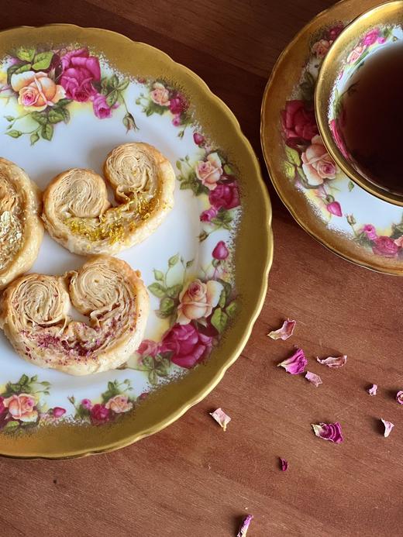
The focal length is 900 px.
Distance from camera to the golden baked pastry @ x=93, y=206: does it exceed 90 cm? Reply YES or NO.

NO.

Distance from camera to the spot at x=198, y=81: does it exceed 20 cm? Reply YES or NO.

YES.

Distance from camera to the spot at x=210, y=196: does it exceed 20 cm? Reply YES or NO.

YES.

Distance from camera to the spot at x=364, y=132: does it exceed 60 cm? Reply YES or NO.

NO.

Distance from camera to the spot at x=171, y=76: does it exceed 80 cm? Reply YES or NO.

NO.

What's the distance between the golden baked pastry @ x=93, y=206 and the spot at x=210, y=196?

5.7 cm.

